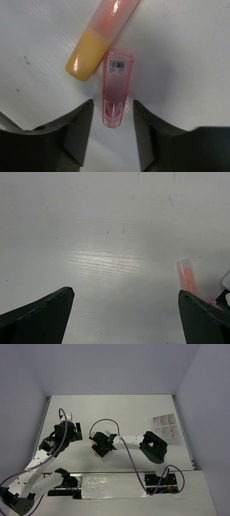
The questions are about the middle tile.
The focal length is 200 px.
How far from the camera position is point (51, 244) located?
1.163 ft

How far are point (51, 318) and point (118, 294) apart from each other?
0.227 meters

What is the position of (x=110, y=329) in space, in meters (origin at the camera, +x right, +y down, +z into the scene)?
(-0.008, 0.124, 0.332)

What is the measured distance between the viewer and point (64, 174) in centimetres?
36.6

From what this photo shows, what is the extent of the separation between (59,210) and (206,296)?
0.981 feet

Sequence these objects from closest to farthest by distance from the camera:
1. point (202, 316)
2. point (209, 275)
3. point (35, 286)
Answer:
point (202, 316) → point (209, 275) → point (35, 286)

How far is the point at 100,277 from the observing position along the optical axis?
342 millimetres

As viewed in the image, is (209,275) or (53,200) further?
(53,200)

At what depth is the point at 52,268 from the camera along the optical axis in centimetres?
35.0

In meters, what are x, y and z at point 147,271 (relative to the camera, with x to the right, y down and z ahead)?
(0.057, 0.024, 0.336)

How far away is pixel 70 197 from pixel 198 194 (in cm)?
22.7

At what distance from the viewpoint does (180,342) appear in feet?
1.049

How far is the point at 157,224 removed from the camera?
343 millimetres

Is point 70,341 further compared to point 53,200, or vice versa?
point 53,200

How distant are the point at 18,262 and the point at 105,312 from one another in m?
0.176

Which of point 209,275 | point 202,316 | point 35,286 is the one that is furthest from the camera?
point 35,286

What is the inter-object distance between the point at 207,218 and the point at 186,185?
0.071m

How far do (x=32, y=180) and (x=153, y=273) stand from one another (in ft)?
0.893

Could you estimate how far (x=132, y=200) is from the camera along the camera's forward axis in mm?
351

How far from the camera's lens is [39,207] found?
14.31 inches

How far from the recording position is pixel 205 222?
1.106ft

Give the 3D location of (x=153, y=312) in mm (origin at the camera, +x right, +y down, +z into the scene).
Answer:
(66, 93, 329)

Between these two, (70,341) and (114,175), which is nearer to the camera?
(70,341)
